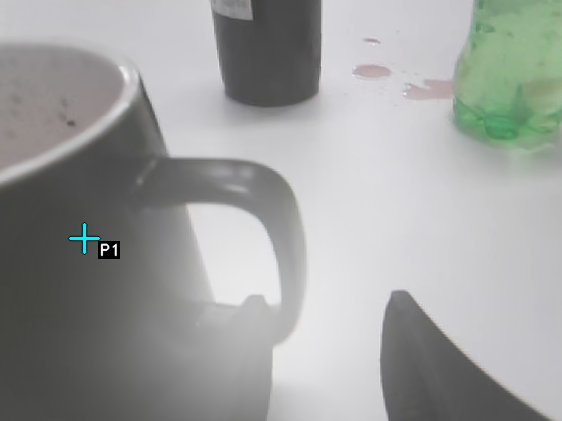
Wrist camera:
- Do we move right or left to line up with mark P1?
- Relative to the gripper, mark P1 is on the left.
